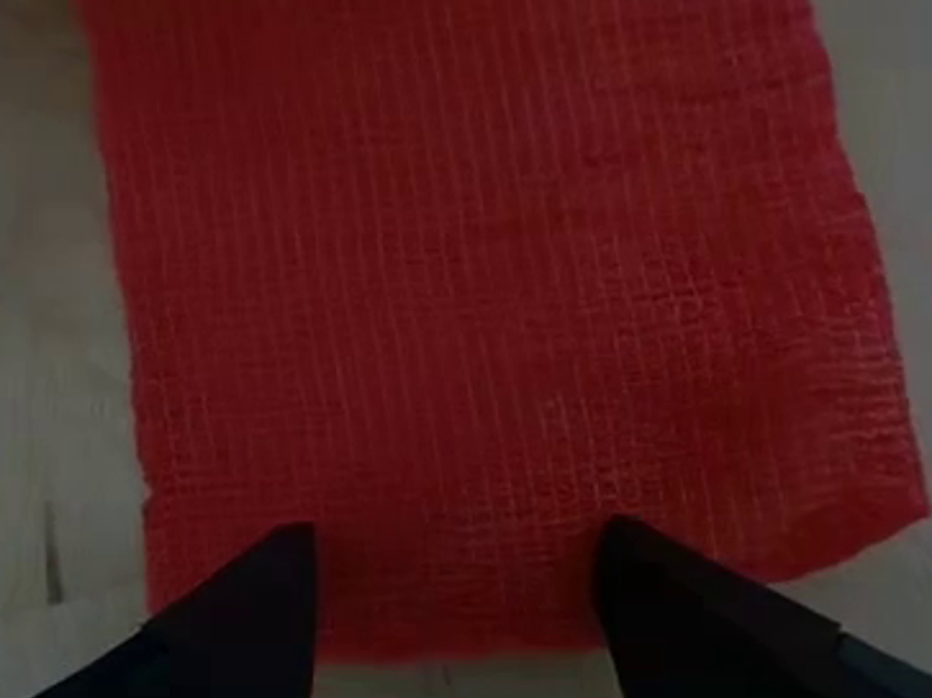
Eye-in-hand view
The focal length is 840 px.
Suppose you drive the end effector forward by 2.4 cm. Would you still come up short of the bandage located at (489, 283)? Yes or no?
No
What planar move lines the claw up with the bandage located at (489, 283), no forward motion?
0.3 cm right, 3.3 cm up
